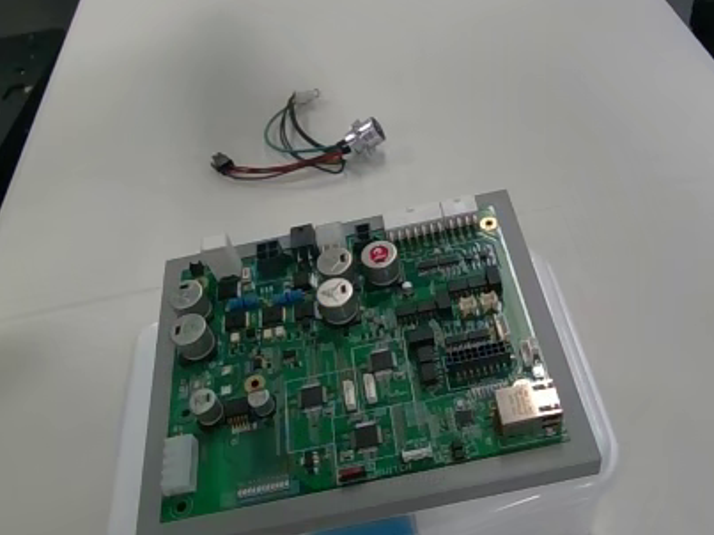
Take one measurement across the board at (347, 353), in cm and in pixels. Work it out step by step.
Actual size ≈ 17.0 cm
Endpoints: (172, 387), (529, 318)
Apparent size = √((529 − 172)² + (387 − 318)²) = 364 px
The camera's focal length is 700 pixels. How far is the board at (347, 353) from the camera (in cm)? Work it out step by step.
Depth = focal length × actual size / apparent size = 700 × 17.0 / 364 = 32.7 cm
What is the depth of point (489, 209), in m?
0.370
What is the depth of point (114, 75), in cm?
81.5
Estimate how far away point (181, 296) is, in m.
0.342
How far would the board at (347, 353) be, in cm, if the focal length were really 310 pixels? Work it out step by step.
Depth = focal length × actual size / apparent size = 310 × 17.0 / 364 = 14.5 cm
